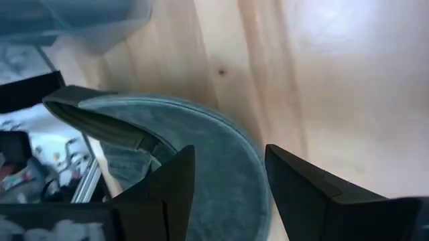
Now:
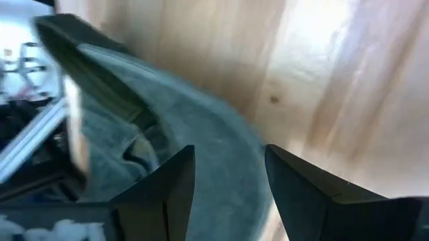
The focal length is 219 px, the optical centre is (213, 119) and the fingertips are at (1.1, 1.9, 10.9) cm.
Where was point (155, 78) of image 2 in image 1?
[127, 103]
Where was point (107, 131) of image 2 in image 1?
[131, 166]
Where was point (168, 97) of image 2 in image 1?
[147, 113]
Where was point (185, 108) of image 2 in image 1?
[160, 116]
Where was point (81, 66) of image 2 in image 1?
[89, 121]
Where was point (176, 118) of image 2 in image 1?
[163, 128]
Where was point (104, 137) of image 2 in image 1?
[131, 172]
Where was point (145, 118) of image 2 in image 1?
[148, 140]
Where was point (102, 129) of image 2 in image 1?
[126, 166]
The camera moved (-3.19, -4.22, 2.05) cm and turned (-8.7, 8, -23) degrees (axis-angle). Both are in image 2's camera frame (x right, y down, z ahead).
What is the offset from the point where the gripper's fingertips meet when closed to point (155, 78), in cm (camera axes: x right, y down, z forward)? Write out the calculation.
In image 1: (127, 103)
Lens distortion: small
Without the rotation = (127, 103) rotated by (8.7, -8, 23) degrees = (108, 25)
Shift in y = 25 − 78 = -53 px
Pixels from centre = 25 − 119 = -94 px
Depth = (focal length × move down − pixels from centre × move ahead) ÷ shift = (219 × (-4.22) − (-94) × 2.05) ÷ (-53) = (-924.18 − (-192.7)) ÷ (-53) = -731.48 ÷ (-53) = 13.8 cm
Right of the camera = (x − centre x) × depth ÷ focal length = (155 − 213) × 13.8 ÷ 219 = -3.7 cm
Down from the camera = (y − centre y) × depth ÷ focal length = (78 − 119) × 13.8 ÷ 219 = -2.6 cm
Offset = (right, down, depth) − fingertips = (-3.7, -2.6, 13.8) − (1.1, 1.9, 10.9) = (-4.8, -4.5, 2.9) cm
Between the fingers? no
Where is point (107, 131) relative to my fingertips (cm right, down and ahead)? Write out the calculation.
In image 1: (131, 166)
Lens distortion: small
Without the rotation = (131, 166) rotated by (8.7, -8, 23) degrees = (90, 91)
Shift in y = 91 − 131 = -40 px
Pixels from centre = 91 − 119 = -28 px
Depth = (focal length × move down − pixels from centre × move ahead) ÷ shift = (219 × (-4.22) − (-28) × 2.05) ÷ (-40) = (-924.18 − (-57.4)) ÷ (-40) = -866.78 ÷ (-40) = 21.7 cm
Right of the camera = (x − centre x) × depth ÷ focal length = (107 − 213) × 21.7 ÷ 219 = -10.5 cm
Down from the camera = (y − centre y) × depth ÷ focal length = (131 − 119) × 21.7 ÷ 219 = 1.2 cm
Offset = (right, down, depth) − fingertips = (-10.5, 1.2, 21.7) − (1.1, 1.9, 10.9) = (-11.6, -0.7, 10.8) cm
Between the fingers? no
